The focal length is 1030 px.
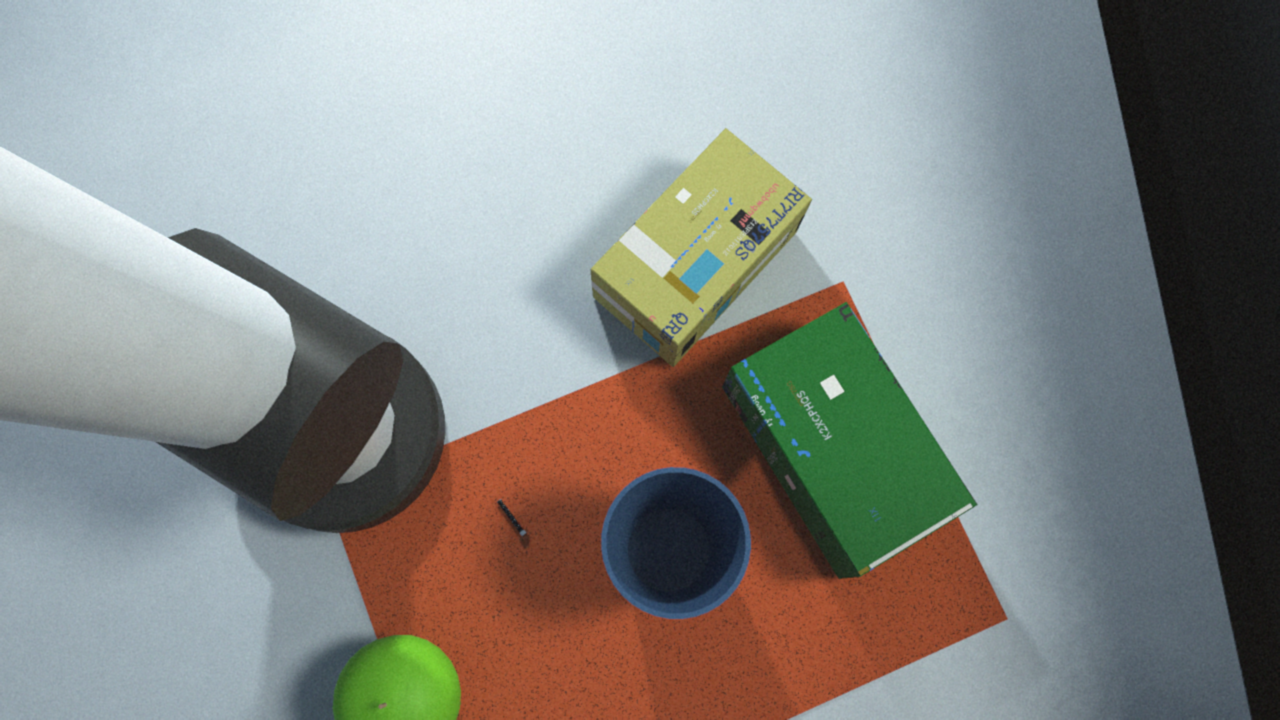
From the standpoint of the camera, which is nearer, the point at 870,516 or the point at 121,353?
the point at 121,353

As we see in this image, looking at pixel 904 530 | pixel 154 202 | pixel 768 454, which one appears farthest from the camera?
pixel 154 202

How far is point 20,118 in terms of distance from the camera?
0.765m

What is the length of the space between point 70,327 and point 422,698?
37.3 cm

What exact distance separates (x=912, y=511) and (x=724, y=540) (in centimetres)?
11.8

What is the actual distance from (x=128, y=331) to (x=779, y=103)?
55.0 cm

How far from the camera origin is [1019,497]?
714 millimetres

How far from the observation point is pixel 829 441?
65.3 cm

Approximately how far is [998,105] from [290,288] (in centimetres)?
54.2

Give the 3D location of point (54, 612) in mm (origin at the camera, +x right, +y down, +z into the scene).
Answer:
(-388, 168, 686)

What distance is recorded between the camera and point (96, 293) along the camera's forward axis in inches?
12.49

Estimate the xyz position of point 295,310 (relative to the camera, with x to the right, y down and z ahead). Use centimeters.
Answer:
(-16.6, -2.4, 49.9)

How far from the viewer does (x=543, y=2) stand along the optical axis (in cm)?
79.4

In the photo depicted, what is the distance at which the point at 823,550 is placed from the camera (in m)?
0.695

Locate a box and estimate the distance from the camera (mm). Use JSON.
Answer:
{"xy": [698, 246], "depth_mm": 680}

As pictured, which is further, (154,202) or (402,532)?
(154,202)

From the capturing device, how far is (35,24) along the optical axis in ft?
2.566

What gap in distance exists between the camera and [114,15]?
30.91 inches
